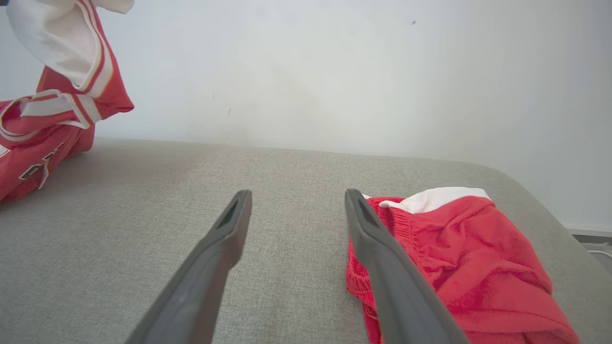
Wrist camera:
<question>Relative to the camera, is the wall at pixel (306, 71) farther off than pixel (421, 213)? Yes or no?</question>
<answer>Yes</answer>
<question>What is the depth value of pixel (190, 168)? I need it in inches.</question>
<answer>13.2 inches</answer>
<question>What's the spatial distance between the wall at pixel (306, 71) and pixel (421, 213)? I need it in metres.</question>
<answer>0.377 metres</answer>
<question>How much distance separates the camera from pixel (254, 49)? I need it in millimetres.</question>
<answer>476 millimetres</answer>
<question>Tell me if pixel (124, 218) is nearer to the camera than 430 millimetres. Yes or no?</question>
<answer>Yes</answer>
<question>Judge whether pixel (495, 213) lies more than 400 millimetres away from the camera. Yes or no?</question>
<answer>No</answer>
